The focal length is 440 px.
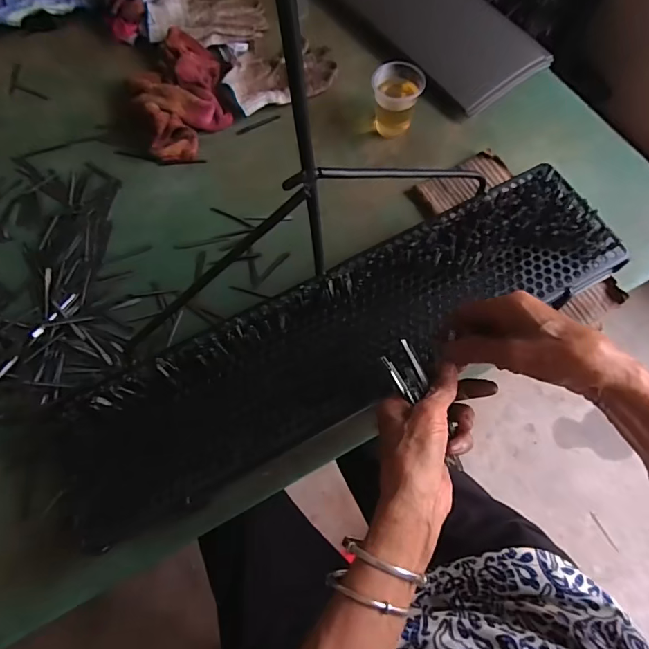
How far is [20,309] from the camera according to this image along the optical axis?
1.749 feet

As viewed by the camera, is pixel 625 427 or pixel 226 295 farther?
pixel 226 295

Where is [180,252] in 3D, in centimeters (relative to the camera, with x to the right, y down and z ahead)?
(-18.3, -9.1, 55.5)

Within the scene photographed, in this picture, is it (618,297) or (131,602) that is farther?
(131,602)

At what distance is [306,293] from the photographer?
17.32 inches

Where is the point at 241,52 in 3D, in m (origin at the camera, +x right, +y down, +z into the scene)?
(-0.126, -0.414, 0.664)

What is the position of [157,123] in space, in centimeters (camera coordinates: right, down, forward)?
(-21.9, -26.4, 57.3)

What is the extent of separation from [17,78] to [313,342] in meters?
0.660

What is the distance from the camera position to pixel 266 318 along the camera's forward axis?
17.05 inches

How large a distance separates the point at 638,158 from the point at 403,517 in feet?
1.943

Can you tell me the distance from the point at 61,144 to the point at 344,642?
2.263 feet

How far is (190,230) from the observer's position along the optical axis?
567 mm

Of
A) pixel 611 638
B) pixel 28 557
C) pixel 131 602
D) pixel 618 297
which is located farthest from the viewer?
pixel 131 602

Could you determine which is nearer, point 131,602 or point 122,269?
point 122,269

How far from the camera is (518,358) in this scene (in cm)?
33.7

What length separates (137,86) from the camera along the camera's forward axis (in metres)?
0.611

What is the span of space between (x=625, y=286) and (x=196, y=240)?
0.543 metres

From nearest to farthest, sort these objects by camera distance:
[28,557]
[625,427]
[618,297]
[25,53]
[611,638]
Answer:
[625,427]
[611,638]
[28,557]
[618,297]
[25,53]

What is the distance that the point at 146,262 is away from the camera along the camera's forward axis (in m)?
0.547

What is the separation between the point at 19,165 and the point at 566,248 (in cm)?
71.1

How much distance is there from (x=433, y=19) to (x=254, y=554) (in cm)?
80.2

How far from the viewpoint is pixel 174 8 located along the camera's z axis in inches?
26.92

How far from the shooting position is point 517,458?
106.6cm
